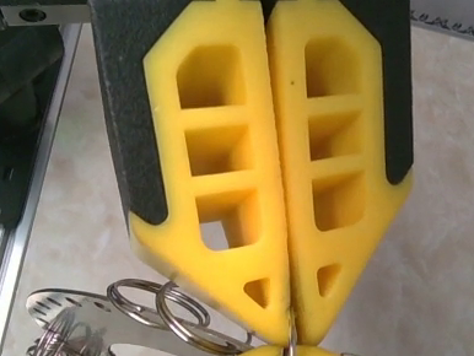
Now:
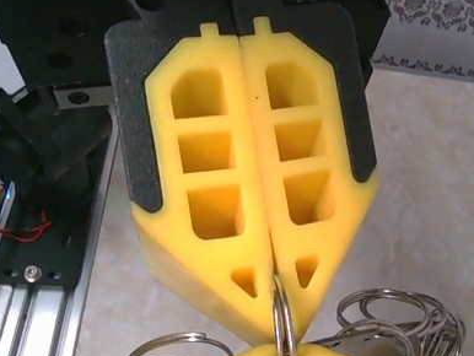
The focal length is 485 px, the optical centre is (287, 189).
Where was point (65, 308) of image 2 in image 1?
[5, 247]
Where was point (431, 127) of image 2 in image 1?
hidden
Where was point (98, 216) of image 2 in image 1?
[46, 149]
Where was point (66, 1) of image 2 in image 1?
moved
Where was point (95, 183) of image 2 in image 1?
[43, 112]
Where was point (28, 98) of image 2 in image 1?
out of view
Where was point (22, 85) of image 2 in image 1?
out of view
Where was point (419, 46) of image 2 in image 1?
out of view
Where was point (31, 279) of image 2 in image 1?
out of view
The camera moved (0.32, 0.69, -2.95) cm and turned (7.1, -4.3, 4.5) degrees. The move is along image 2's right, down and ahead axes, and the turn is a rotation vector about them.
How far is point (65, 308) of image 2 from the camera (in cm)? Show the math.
Same point in image 1: (5, 247)
Lens distortion: small
Corrected for the turn = (5, 247) rotated by (-7.1, 4.3, -4.5) degrees = (53, 326)
Shift in y = 326 - 308 = 18 px
Pixels from centre = 326 - 189 = 137 px
Depth = (focal length * move down - pixels from centre * move ahead) / shift = (485 * 0.69 - 137 * (-2.95)) / 18 = (334.65 - (-404.15)) / 18 = 738.8 / 18 = 41.0 cm
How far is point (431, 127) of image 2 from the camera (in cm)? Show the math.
Same point in image 1: hidden, so can't triangulate
Depth by eye ≈ 63.8 cm
